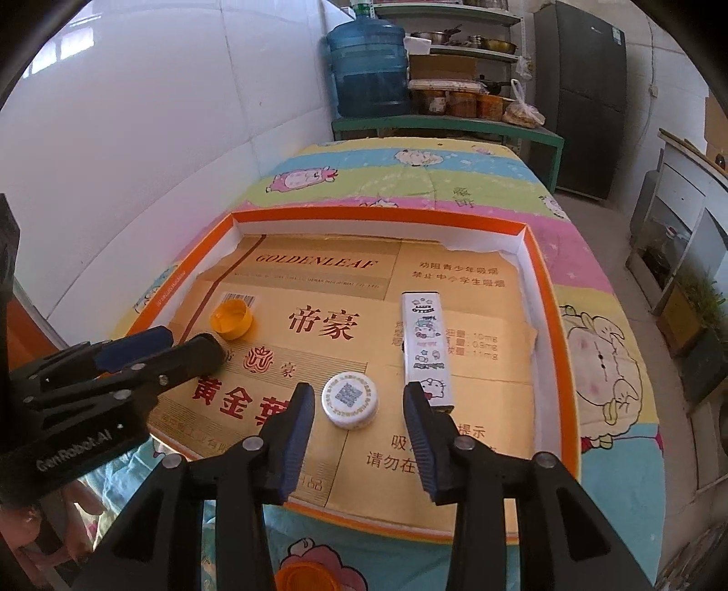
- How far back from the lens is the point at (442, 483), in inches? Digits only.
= 2.6
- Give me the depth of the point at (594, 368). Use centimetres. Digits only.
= 14.2
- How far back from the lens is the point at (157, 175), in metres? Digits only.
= 0.248
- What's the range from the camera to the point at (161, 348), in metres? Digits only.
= 0.153
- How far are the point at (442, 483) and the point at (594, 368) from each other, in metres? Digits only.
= 0.161
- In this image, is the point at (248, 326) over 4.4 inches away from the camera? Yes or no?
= yes
